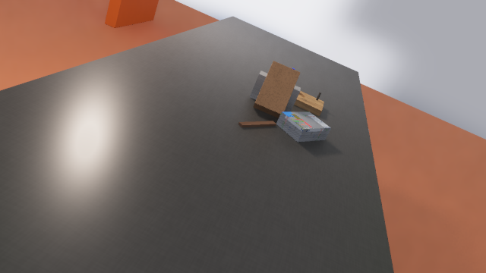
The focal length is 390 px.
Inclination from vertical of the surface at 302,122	89 degrees
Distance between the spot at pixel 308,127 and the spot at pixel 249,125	13 cm
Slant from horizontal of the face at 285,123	90 degrees
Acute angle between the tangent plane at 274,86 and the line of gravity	41 degrees
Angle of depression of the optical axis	25 degrees
